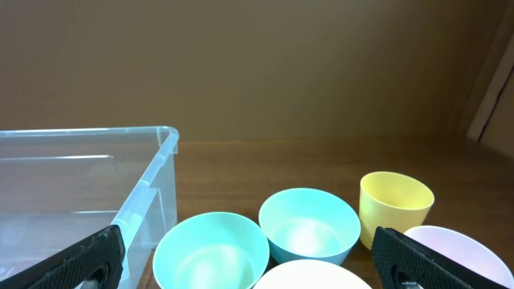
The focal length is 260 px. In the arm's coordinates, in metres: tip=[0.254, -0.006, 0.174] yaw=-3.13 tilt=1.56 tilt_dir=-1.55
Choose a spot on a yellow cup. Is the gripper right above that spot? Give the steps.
Yellow cup: at (397, 197)
Going straight down, the gripper lands: below the picture
Offset right in the picture ~ 0.181 m
Offset up in the picture ~ 0.207 m
Picture right, in the arm's axes = (cos(yaw), sin(yaw)) = (cos(-3.13), sin(-3.13)) = (-1.000, -0.012)
Picture up, in the arm's axes = (-sin(yaw), cos(yaw)) = (0.012, -1.000)
Move = offset right * picture right + offset up * picture up = 0.181 * (-1.000, -0.012) + 0.207 * (0.012, -1.000) = (-0.179, -0.209) m
Target = tip + move = (0.254, -0.006) + (-0.179, -0.209) = (0.075, -0.215) m
Distance to move = sqrt((-0.179)**2 + (-0.209)**2) = 0.275 m
Lined up (within 0.02 m)? 0.275 >= 0.02, so no
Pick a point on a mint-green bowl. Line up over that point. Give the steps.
Mint-green bowl: at (211, 255)
Going straight down, the gripper lands: below the picture
Offset right in the picture ~ -0.056 m
Offset up in the picture ~ 0.158 m
Picture right, in the arm's axes = (cos(yaw), sin(yaw)) = (cos(-3.13), sin(-3.13)) = (-1.000, -0.012)
Picture up, in the arm's axes = (-sin(yaw), cos(yaw)) = (0.012, -1.000)
Move = offset right * picture right + offset up * picture up = -0.056 * (-1.000, -0.012) + 0.158 * (0.012, -1.000) = (0.058, -0.157) m
Target = tip + move = (0.254, -0.006) + (0.058, -0.157) = (0.312, -0.163) m
Distance to move = sqrt(0.058**2 + (-0.157)**2) = 0.167 m
Lined up before moving (within 0.02 m)? 0.167 >= 0.02, so no
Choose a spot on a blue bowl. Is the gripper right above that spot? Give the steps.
Blue bowl: at (309, 221)
Going straight down, the gripper lands: below the picture
Offset right in the picture ~ 0.074 m
Offset up in the picture ~ 0.216 m
Picture right, in the arm's axes = (cos(yaw), sin(yaw)) = (cos(-3.13), sin(-3.13)) = (-1.000, -0.012)
Picture up, in the arm's axes = (-sin(yaw), cos(yaw)) = (0.012, -1.000)
Move = offset right * picture right + offset up * picture up = 0.074 * (-1.000, -0.012) + 0.216 * (0.012, -1.000) = (-0.071, -0.217) m
Target = tip + move = (0.254, -0.006) + (-0.071, -0.217) = (0.183, -0.223) m
Distance to move = sqrt((-0.071)**2 + (-0.217)**2) = 0.228 m
Lined up (within 0.02 m)? 0.228 >= 0.02, so no
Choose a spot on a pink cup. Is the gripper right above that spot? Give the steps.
Pink cup: at (452, 244)
Going straight down, the gripper lands: below the picture
Offset right in the picture ~ 0.181 m
Offset up in the picture ~ 0.108 m
Picture right, in the arm's axes = (cos(yaw), sin(yaw)) = (cos(-3.13), sin(-3.13)) = (-1.000, -0.012)
Picture up, in the arm's axes = (-sin(yaw), cos(yaw)) = (0.012, -1.000)
Move = offset right * picture right + offset up * picture up = 0.181 * (-1.000, -0.012) + 0.108 * (0.012, -1.000) = (-0.180, -0.110) m
Target = tip + move = (0.254, -0.006) + (-0.180, -0.110) = (0.074, -0.116) m
Distance to move = sqrt((-0.180)**2 + (-0.110)**2) = 0.211 m
Lined up (within 0.02 m)? 0.211 >= 0.02, so no
